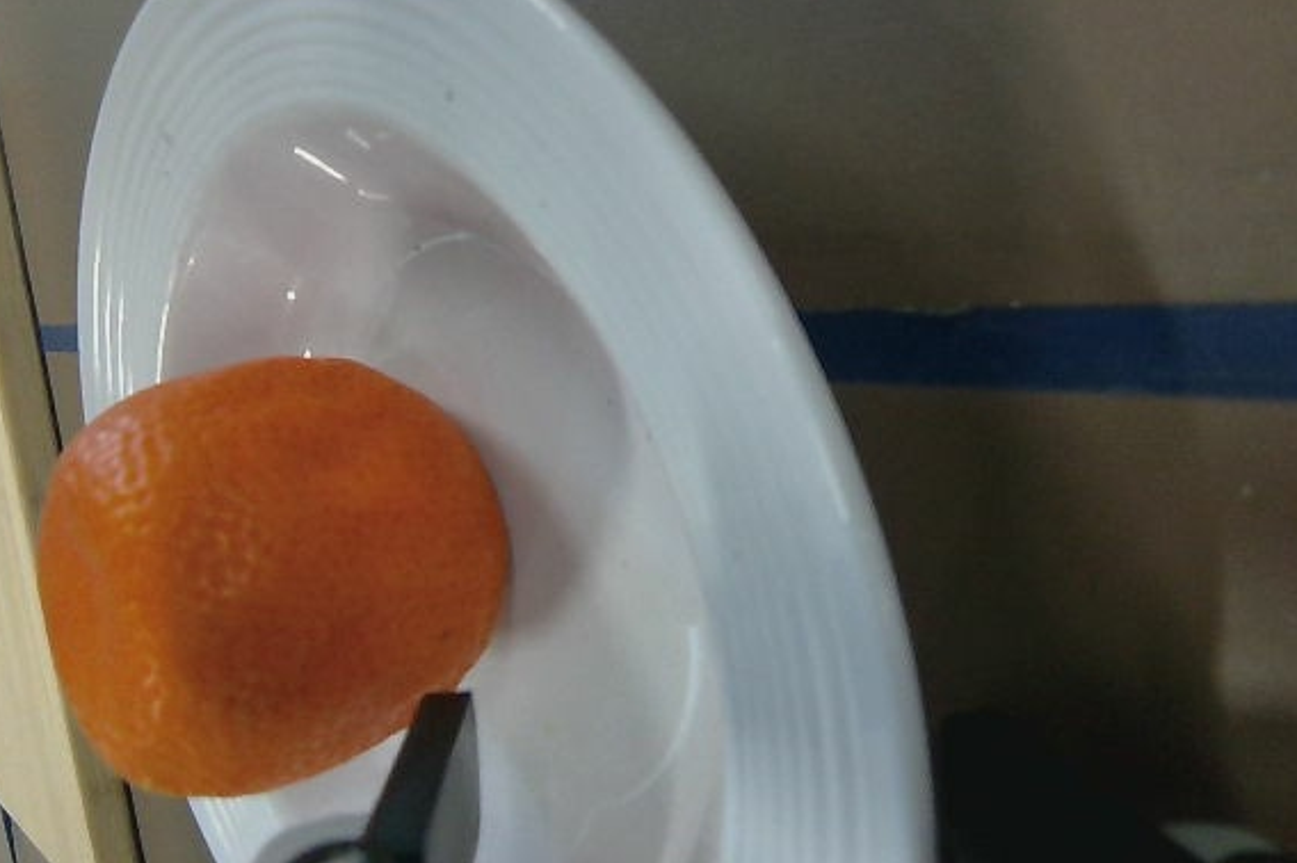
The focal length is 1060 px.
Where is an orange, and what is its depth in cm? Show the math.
Location: (272, 553)
Edges: (48, 627), (500, 514)
Size in pixels = √((500 − 48)² + (627 − 514)²) = 466 px
Physical size ≈ 7.4 cm
Distance = focal length × physical size / size in pixels = 1060 × 7.4 / 466 = 16.8 cm
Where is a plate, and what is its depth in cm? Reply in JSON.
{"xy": [375, 154], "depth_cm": 17.0}
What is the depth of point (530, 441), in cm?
18.3
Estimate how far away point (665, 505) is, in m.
0.160
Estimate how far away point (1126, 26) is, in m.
0.109
